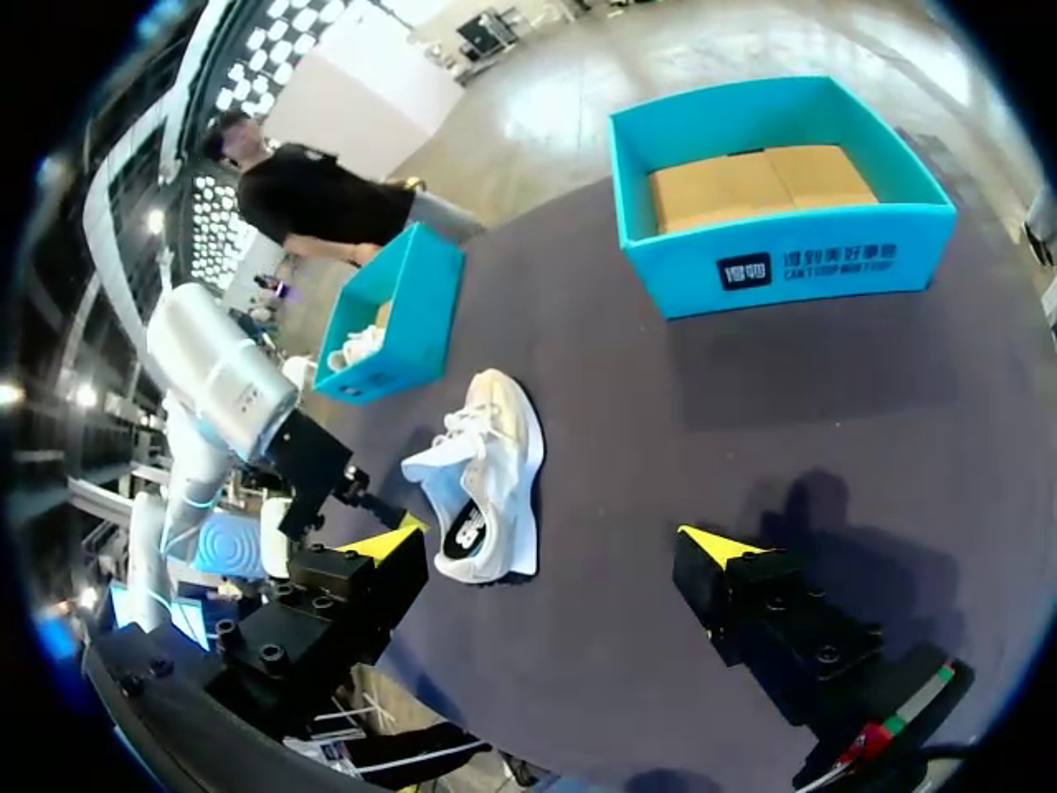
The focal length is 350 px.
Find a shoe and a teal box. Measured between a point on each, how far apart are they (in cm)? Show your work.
Shoe: pixel (479, 470), depth ≈ 37.8 cm
Teal box: pixel (823, 255), depth ≈ 23.5 cm
Difference across the image ≈ 40.4 cm
Depth difference = 37.8 − 23.5 = 14.3 cm
Distance = √(difference across the image² + depth difference²) = √(40.4² + 14.3²) = 42.9 cm
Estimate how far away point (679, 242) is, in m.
0.27
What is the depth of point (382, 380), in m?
0.64
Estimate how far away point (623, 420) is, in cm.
40.3
